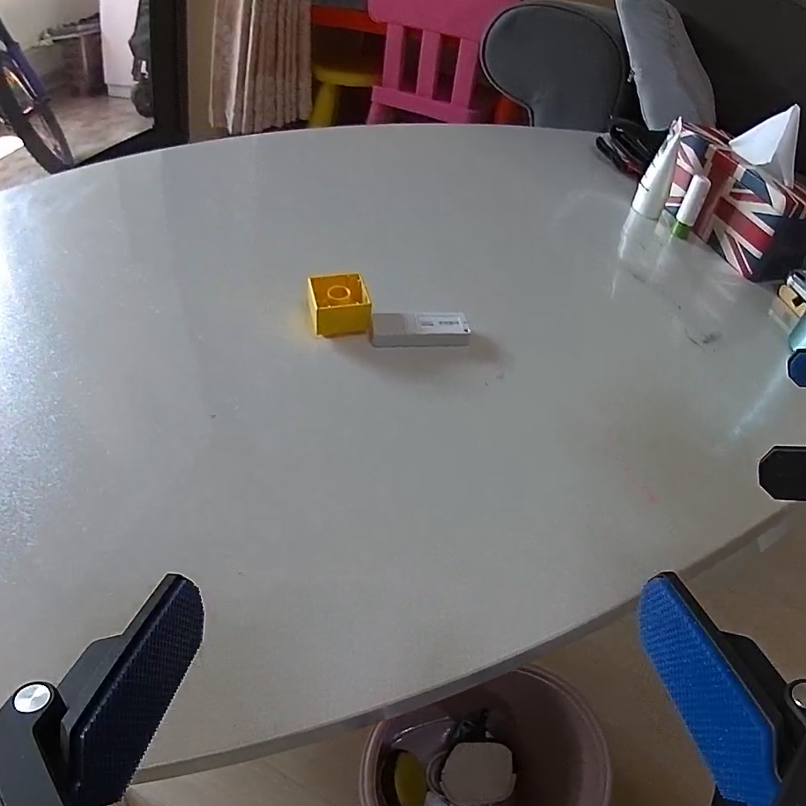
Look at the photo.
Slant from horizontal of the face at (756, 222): 88°
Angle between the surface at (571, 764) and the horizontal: 86°
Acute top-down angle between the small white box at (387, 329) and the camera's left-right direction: 5°
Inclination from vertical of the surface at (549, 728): 2°
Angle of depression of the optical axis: 48°
